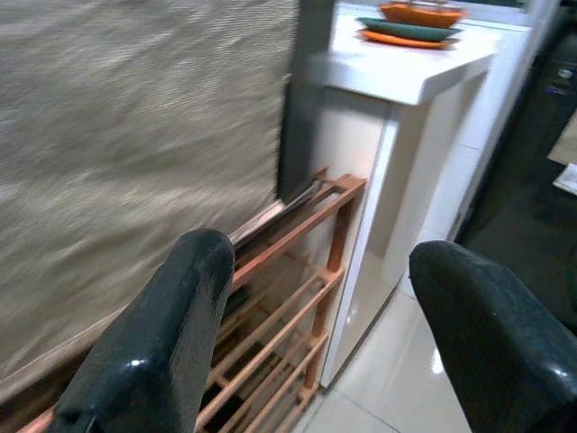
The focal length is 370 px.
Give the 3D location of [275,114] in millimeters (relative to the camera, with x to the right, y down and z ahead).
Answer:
(-11, -95, 332)

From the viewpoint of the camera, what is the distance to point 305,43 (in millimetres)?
330

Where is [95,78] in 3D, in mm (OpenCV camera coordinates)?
(-98, -72, 188)

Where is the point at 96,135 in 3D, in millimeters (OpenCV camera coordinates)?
(-104, -45, 199)

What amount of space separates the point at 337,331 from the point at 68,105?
669mm

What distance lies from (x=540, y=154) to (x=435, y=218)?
0.313 m

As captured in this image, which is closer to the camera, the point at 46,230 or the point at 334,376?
the point at 46,230

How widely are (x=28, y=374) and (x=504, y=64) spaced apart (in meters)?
0.999

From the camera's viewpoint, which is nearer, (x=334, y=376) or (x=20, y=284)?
(x=20, y=284)

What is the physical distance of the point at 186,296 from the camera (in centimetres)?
6.8

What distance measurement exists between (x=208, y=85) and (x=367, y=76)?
297 mm

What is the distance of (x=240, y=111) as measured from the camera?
28.9cm

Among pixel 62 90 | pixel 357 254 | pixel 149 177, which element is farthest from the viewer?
pixel 357 254

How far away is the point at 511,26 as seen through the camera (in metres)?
0.821

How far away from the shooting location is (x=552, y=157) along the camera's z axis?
940 mm

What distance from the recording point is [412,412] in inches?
34.95

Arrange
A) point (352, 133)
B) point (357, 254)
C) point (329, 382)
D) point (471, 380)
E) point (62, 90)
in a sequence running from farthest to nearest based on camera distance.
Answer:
point (329, 382) > point (357, 254) > point (352, 133) > point (62, 90) > point (471, 380)

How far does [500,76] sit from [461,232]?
0.482 m

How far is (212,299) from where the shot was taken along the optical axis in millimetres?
86

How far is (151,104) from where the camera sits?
0.220m

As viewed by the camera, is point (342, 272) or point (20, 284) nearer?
point (20, 284)

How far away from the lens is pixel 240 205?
0.336m

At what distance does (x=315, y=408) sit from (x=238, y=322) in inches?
17.82
